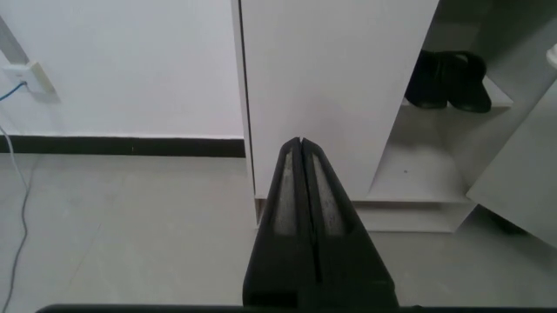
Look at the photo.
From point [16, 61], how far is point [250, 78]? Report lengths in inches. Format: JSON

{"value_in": 28.3}

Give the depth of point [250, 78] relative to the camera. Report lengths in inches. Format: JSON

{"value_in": 17.7}

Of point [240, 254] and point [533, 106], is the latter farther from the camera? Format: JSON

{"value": false}

